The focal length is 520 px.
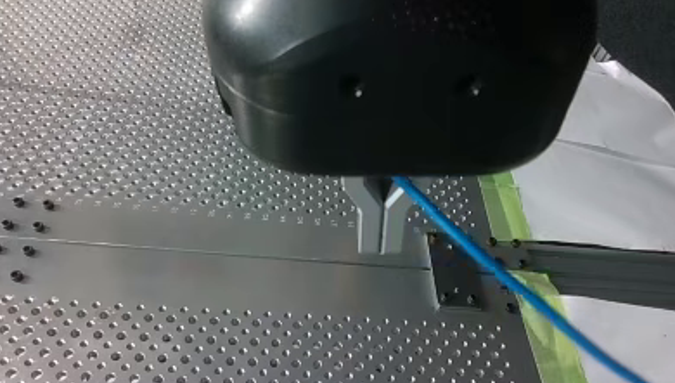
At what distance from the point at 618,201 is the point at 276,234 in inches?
18.76

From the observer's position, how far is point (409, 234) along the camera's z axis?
24.23 inches

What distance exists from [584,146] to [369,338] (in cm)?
48.5

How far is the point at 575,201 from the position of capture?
70.4 centimetres

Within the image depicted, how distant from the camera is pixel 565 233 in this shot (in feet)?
2.162

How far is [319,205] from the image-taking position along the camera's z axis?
2.051 ft

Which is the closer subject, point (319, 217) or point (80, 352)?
point (80, 352)

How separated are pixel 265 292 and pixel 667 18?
848 millimetres

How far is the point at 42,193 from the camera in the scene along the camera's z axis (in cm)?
57.3

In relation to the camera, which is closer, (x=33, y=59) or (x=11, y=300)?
(x=11, y=300)

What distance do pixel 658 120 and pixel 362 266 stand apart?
0.633m

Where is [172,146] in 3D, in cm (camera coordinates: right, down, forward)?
(-20.3, -5.5, 65.1)

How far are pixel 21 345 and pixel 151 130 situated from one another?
0.298m

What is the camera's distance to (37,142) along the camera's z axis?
62.1 centimetres

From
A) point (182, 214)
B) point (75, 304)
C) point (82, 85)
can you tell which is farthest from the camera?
point (82, 85)

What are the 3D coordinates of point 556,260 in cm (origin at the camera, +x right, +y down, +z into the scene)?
(26.4, 8.4, 63.1)

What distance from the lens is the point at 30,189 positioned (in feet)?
1.884

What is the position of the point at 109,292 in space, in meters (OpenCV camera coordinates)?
(-0.219, 0.097, 0.506)

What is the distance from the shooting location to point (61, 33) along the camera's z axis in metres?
0.770

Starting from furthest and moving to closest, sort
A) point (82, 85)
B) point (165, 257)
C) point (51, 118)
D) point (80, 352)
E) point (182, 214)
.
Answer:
point (82, 85) → point (51, 118) → point (182, 214) → point (165, 257) → point (80, 352)

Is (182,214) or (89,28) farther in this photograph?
(89,28)

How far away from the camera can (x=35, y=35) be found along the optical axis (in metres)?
0.758

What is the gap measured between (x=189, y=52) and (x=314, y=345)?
1.613 ft
